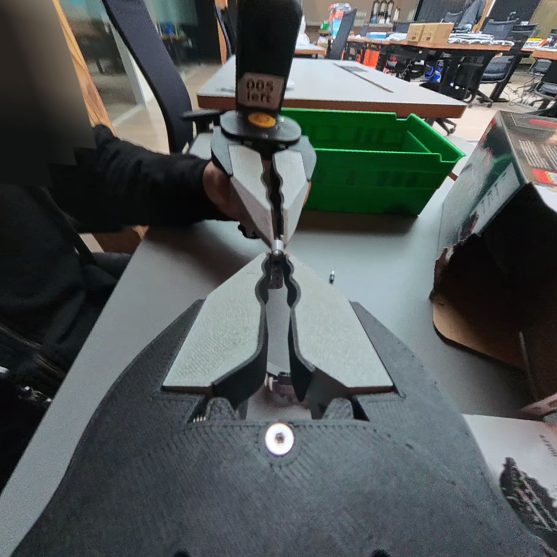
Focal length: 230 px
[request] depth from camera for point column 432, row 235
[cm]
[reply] Roughly 36.6 cm from the viewpoint.
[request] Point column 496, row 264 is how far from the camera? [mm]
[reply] Roughly 317 mm.
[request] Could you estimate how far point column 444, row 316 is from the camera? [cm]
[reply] About 26.0 cm from the camera.
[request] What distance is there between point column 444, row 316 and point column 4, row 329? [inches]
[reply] ~17.8 in
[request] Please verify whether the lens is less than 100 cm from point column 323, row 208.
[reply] yes
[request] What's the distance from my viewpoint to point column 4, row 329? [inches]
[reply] 8.9 in or so.
